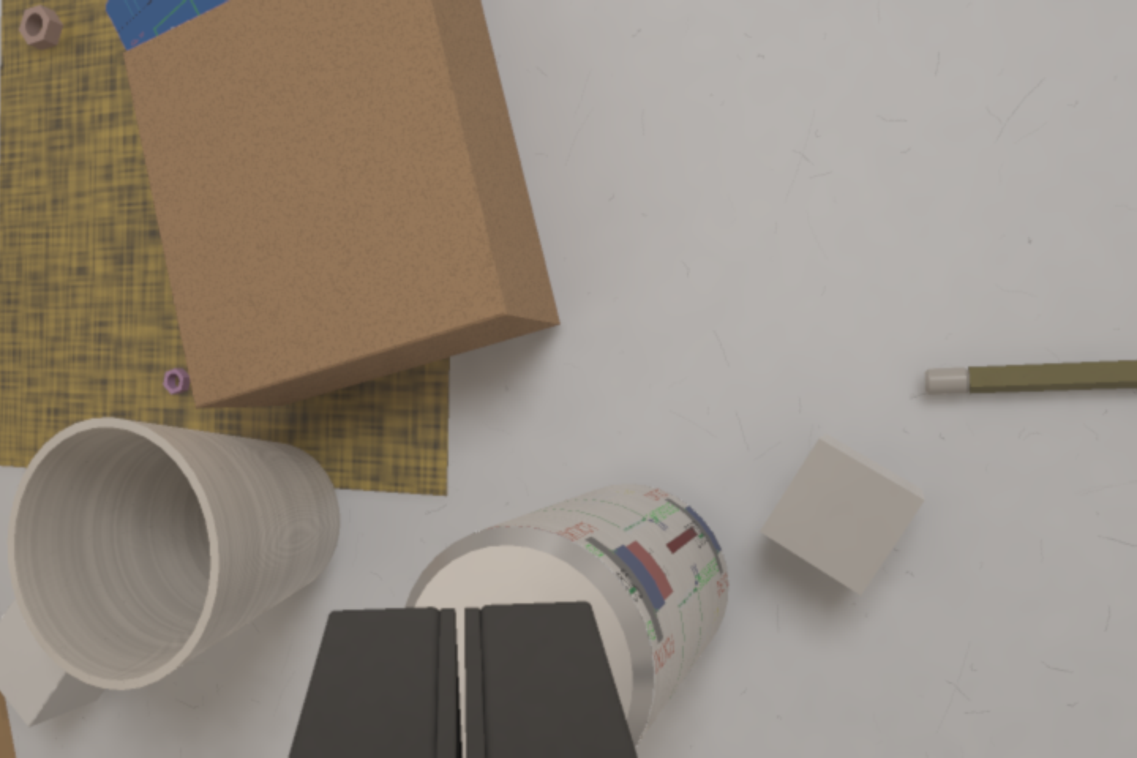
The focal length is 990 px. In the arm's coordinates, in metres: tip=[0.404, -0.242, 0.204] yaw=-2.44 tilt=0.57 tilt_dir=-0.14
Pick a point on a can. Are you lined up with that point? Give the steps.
Can: pixel (608, 564)
Where the gripper would land: (773, 475)
Error right in the picture ≈ -0.027 m
Error up in the picture ≈ -0.011 m
Picture right, in the arm's axes = (cos(yaw), sin(yaw)) = (cos(-2.44), sin(-2.44)) = (-0.764, -0.645)
Picture up, in the arm's axes = (-sin(yaw), cos(yaw)) = (0.645, -0.764)
Move = error right × picture right + error up × picture up = -0.027 × (-0.764, -0.645) + (-0.011) × (0.645, -0.764) = (0.014, 0.026) m
Goal = tip + move = (0.404, -0.242) + (0.014, 0.026) = (0.418, -0.216) m
Length of the move = √(0.014² + 0.026²) = 0.030 m
Lined up (within 0.02 m)? 0.030 ≥ 0.02, so no
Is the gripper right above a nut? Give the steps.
Nut: pixel (171, 381)
Where the gripper would land: (773, 475)
Error right in the picture ≈ -0.246 m
Error up in the picture ≈ 0.042 m
Picture right, in the arm's axes = (cos(yaw), sin(yaw)) = (cos(-2.44), sin(-2.44)) = (-0.764, -0.645)
Picture up, in the arm's axes = (-sin(yaw), cos(yaw)) = (0.645, -0.764)
Move = error right × picture right + error up × picture up = -0.246 × (-0.764, -0.645) + 0.042 × (0.645, -0.764) = (0.215, 0.127) m
Goal = tip + move = (0.404, -0.242) + (0.215, 0.127) = (0.619, -0.115) m
Length of the move = √(0.215² + 0.127²) = 0.250 m
Lined up (within 0.02 m)? 0.250 ≥ 0.02, so no
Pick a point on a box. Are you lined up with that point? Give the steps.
Box: pixel (335, 193)
Where the gripper would land: (773, 475)
Error right in the picture ≈ -0.131 m
Error up in the picture ≈ 0.099 m
Picture right, in the arm's axes = (cos(yaw), sin(yaw)) = (cos(-2.44), sin(-2.44)) = (-0.764, -0.645)
Picture up, in the arm's axes = (-sin(yaw), cos(yaw)) = (0.645, -0.764)
Move = error right × picture right + error up × picture up = -0.131 × (-0.764, -0.645) + 0.099 × (0.645, -0.764) = (0.164, 0.009) m
Goal = tip + move = (0.404, -0.242) + (0.164, 0.009) = (0.568, -0.233) m
Length of the move = √(0.164² + 0.009²) = 0.164 m
Lined up (within 0.02 m)? 0.164 ≥ 0.02, so no
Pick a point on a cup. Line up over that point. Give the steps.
Cup: pixel (149, 544)
Where the gripper would land: (773, 475)
Error right in the picture ≈ -0.229 m
Error up in the picture ≈ -0.022 m
Picture right, in the arm's axes = (cos(yaw), sin(yaw)) = (cos(-2.44), sin(-2.44)) = (-0.764, -0.645)
Picture up, in the arm's axes = (-sin(yaw), cos(yaw)) = (0.645, -0.764)
Move = error right × picture right + error up × picture up = -0.229 × (-0.764, -0.645) + (-0.022) × (0.645, -0.764) = (0.161, 0.165) m
Goal = tip + move = (0.404, -0.242) + (0.161, 0.165) = (0.565, -0.077) m
Length of the move = √(0.161² + 0.165²) = 0.231 m
Lined up already (within 0.02 m)? 0.231 ≥ 0.02, so no
